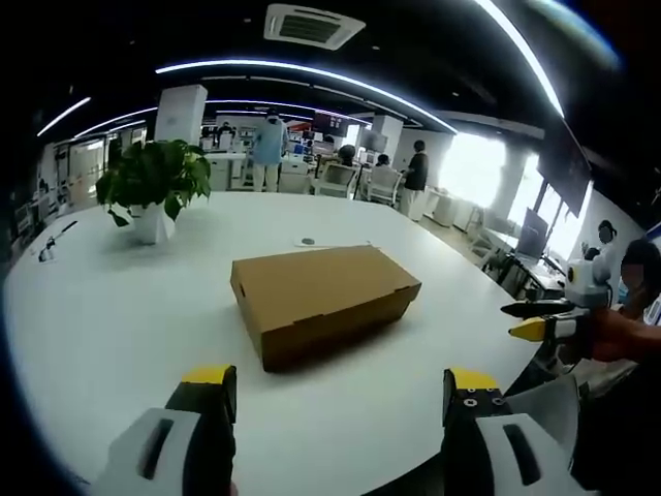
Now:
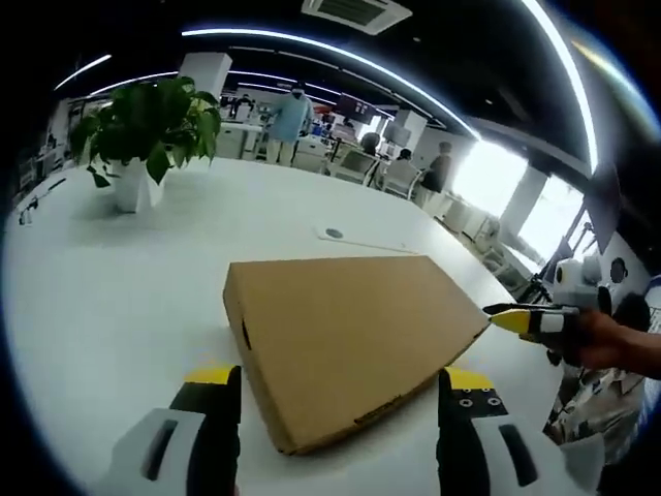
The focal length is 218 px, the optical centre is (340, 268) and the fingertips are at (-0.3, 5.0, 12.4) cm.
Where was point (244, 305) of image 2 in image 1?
[244, 283]
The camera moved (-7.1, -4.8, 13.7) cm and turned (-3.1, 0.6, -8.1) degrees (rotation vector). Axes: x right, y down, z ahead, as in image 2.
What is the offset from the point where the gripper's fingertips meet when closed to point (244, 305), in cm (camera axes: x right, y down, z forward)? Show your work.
In image 1: (244, 283)
Lens distortion: too large to triangulate
Depth ≈ 14.8 cm
Right of the camera ≈ -7.1 cm
Down from the camera ≈ 2.7 cm
Offset = (right, down, depth) − fingertips = (-7.1, 2.7, 14.8) − (-0.3, 5.0, 12.4) = (-6.8, -2.3, 2.4) cm
If I closed now, would that point be between the fingertips? no
